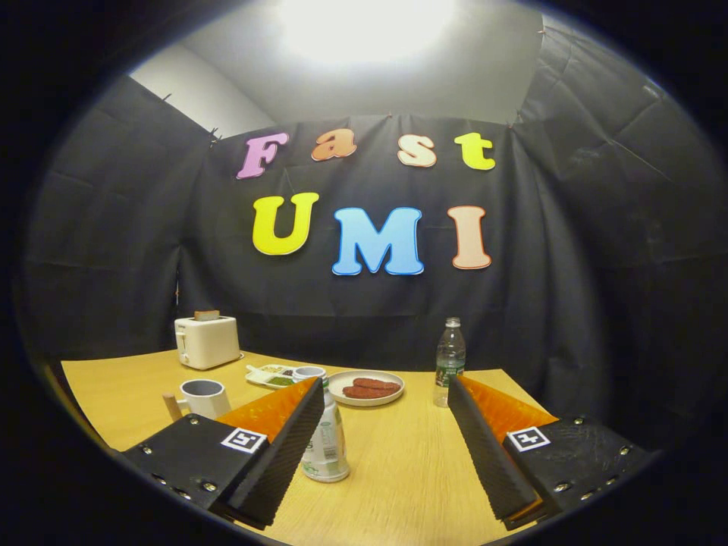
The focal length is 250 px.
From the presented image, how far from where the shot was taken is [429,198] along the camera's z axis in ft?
2.990

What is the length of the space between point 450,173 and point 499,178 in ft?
0.685

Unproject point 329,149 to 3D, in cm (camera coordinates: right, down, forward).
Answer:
(-17.6, -66.2, 102.9)

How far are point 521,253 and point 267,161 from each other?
4.150ft

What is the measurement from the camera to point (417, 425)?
367mm

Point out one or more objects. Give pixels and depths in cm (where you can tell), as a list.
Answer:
- white bottle (327,447): 19.2 cm
- little dishes (274,374): 61.0 cm
- plate (365,387): 52.1 cm
- clear bottle (449,361)
- mug (204,396)

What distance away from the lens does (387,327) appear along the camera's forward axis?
878 mm

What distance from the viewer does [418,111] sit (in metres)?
1.017

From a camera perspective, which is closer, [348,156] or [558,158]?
[558,158]

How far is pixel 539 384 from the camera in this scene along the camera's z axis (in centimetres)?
63.8

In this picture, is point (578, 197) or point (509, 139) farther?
point (509, 139)

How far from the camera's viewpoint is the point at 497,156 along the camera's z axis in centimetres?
86.6

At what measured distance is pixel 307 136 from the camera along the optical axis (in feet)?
3.529

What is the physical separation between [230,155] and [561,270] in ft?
5.781

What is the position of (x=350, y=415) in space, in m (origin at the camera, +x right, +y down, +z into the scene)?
(-0.034, 0.322, 0.418)

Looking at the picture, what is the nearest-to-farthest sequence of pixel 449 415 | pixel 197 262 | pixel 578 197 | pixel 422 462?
1. pixel 422 462
2. pixel 449 415
3. pixel 578 197
4. pixel 197 262

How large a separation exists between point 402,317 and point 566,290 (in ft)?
1.979

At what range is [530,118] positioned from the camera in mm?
749
